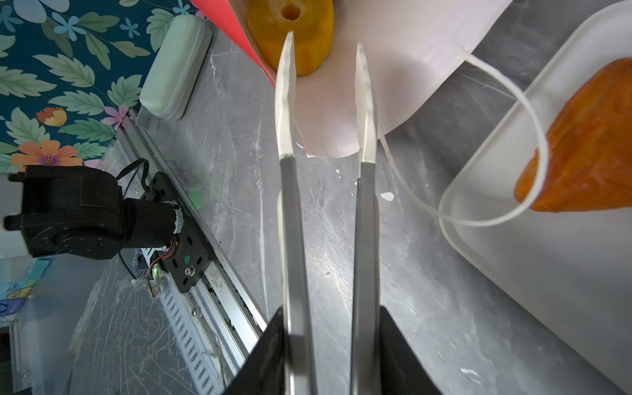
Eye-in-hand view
The depth gap between the spot at pixel (373, 162) and the farther spot at pixel (530, 29) is 10 centimeters.
Measured from the camera, the spot at pixel (312, 159) is 27 centimeters away.
Weighing the spot at pixel (84, 191) against the spot at pixel (288, 119) for camera distance, the nearer is the spot at pixel (288, 119).
